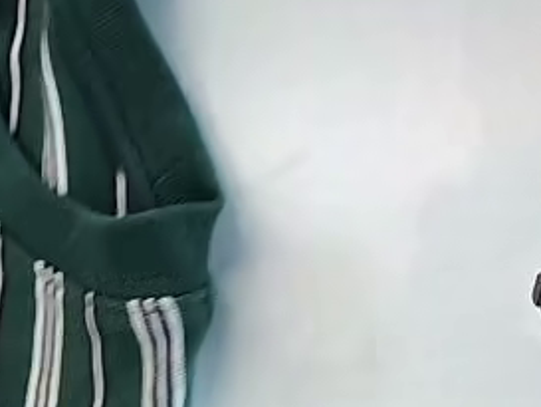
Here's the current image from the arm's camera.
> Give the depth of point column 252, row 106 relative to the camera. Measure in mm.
159 mm
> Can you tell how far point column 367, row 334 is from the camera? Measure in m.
0.137 m
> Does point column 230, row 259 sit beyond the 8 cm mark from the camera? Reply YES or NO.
YES
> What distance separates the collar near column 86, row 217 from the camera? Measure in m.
0.152 m
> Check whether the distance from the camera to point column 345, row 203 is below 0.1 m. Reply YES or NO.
NO
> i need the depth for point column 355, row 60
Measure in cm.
15.6 cm
